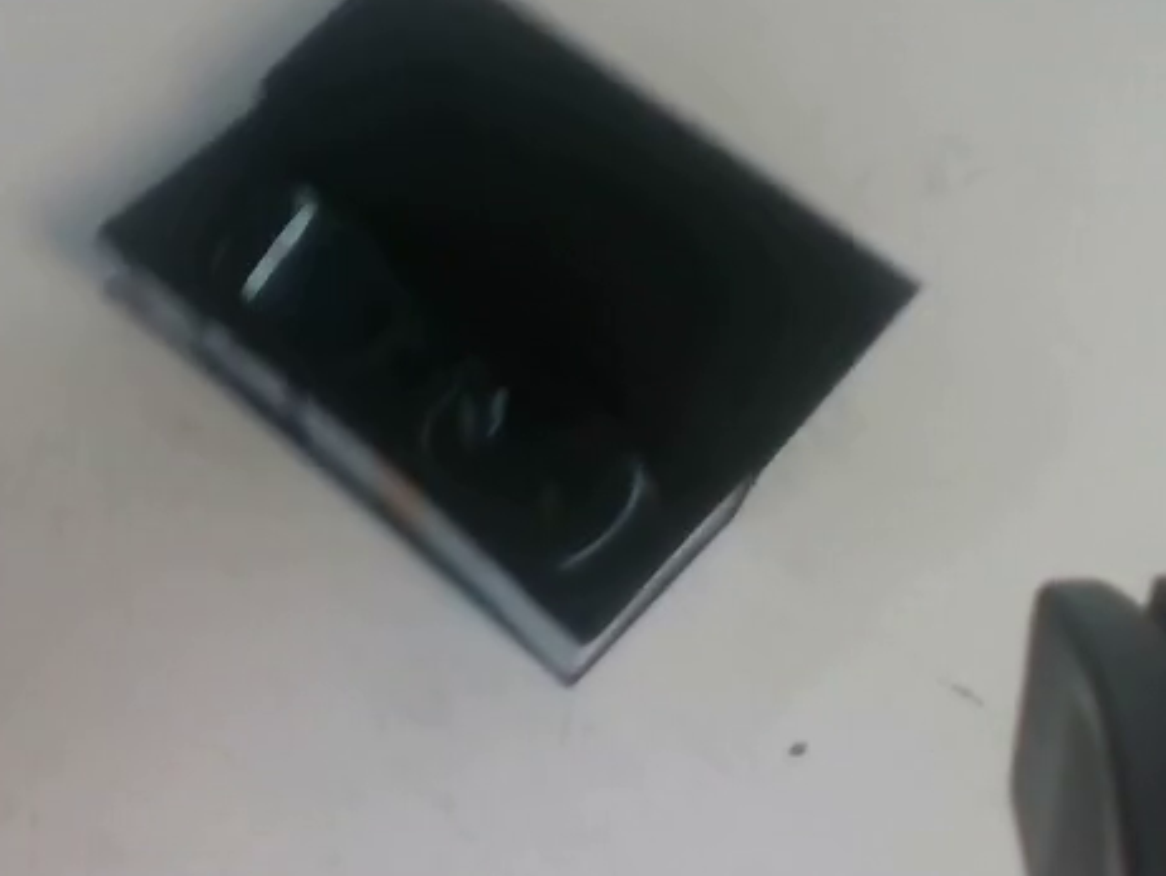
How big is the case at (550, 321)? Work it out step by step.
True size ≈ 16.4 cm
Endpoints: (265, 79), (748, 489)
Size in pixels = √((748 - 265)² + (489 - 79)²) = 634 px
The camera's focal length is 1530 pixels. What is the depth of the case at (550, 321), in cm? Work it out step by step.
Depth = focal length × true size / size in pixels = 1530 × 16.4 / 634 = 39.6 cm
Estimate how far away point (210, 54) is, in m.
0.45
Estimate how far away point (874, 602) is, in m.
0.40
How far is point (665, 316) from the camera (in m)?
0.38
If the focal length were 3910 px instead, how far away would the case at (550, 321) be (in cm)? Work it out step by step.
Depth = focal length × true size / size in pixels = 3910 × 16.4 / 634 = 101.1 cm
